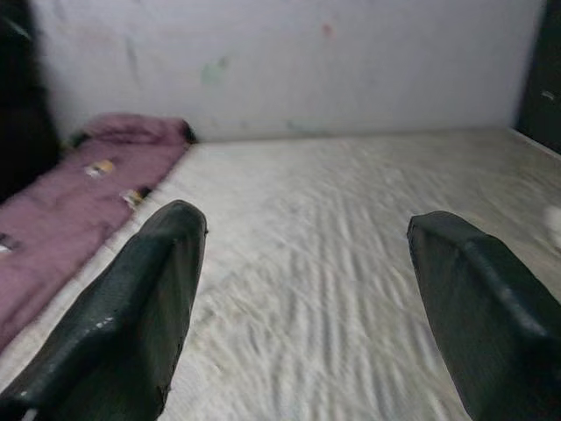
nearest pick (pixel column 463, row 378, pixel column 28, row 374) ... pixel column 28, row 374
measured depth of pixel column 526, row 192 ... 0.955 metres
closest to lens, pixel column 286, row 394 or pixel column 486, row 275 ... pixel column 486, row 275
